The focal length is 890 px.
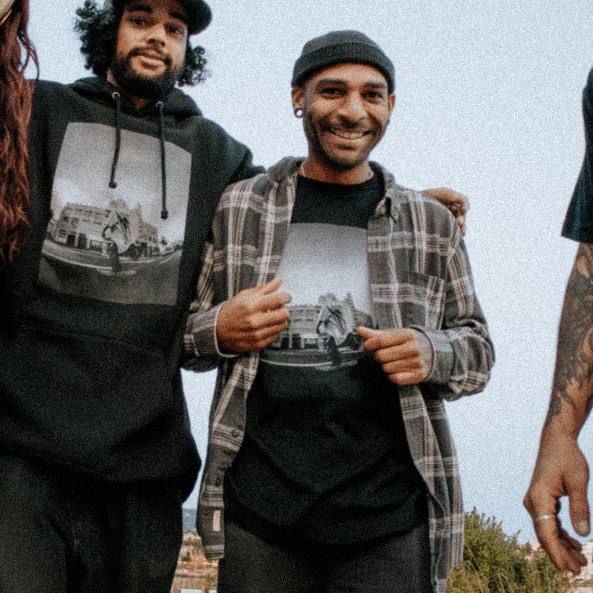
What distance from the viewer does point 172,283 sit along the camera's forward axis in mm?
2651

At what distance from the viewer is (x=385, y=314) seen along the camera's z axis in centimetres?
267

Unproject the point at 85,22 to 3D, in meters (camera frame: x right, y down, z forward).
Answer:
(-0.82, -1.06, 3.40)

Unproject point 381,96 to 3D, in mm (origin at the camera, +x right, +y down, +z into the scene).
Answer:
(276, -649, 2859)

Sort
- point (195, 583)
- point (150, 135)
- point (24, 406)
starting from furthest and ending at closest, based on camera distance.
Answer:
1. point (195, 583)
2. point (150, 135)
3. point (24, 406)

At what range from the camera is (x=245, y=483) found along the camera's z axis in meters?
2.54

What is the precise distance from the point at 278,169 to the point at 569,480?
4.45 ft

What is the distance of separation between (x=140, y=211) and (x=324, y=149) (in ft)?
2.02

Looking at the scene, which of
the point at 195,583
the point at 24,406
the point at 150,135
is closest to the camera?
the point at 24,406

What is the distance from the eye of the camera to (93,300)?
253cm

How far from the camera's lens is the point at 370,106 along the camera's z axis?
2.82 m

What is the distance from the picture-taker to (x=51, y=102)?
275 cm

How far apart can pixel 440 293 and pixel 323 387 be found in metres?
0.53

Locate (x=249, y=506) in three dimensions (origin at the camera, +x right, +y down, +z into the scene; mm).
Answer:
(-132, 584, 2491)

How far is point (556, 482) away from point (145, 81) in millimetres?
1714

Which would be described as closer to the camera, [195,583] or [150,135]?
[150,135]

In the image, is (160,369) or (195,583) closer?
(160,369)

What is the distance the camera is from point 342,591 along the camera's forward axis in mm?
2471

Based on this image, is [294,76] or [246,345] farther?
[294,76]

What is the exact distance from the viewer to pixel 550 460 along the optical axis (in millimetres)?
2133

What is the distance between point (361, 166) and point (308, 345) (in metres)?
0.67

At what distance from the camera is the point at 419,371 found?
247 cm

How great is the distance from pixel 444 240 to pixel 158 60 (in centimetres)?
108
